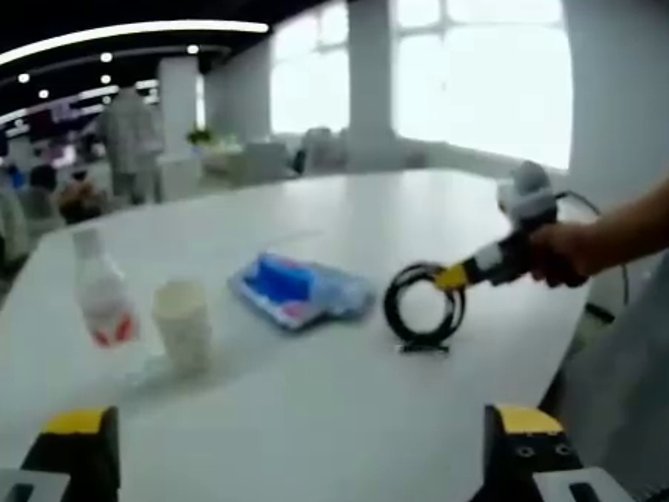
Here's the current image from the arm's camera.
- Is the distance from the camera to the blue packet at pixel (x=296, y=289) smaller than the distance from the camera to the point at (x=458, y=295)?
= No.
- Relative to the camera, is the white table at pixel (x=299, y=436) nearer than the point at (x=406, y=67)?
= Yes.
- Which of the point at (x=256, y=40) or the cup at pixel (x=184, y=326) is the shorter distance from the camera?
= cup at pixel (x=184, y=326)
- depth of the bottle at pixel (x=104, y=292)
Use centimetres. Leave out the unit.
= 22.2
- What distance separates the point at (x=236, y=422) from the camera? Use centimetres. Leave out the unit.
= 24.4
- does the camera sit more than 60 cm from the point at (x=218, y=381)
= No.
